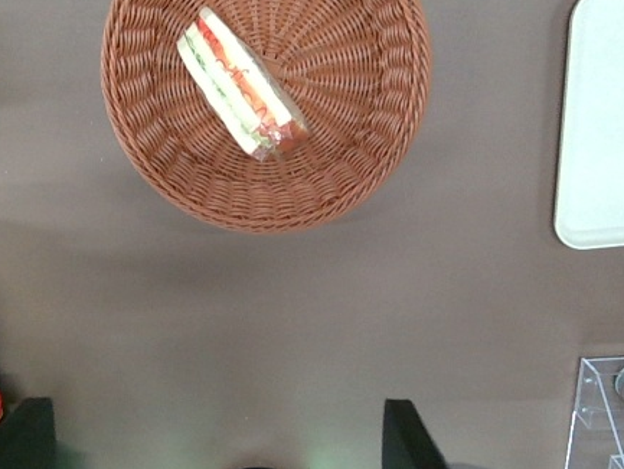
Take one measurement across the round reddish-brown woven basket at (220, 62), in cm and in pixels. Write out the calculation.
Real size ≈ 28.8 cm
Edges: (103, 62), (430, 62)
Size in the image = 430 - 103 = 327 px
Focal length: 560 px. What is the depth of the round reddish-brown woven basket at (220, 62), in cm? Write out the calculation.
Distance = focal length · real size / size in the image = 560 · 28.8 / 327 = 49.3 cm
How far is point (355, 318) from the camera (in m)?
0.64
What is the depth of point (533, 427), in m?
0.69
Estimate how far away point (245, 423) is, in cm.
69.5
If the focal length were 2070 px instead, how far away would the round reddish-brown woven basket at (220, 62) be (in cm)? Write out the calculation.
Distance = focal length · real size / size in the image = 2070 · 28.8 / 327 = 182.3 cm
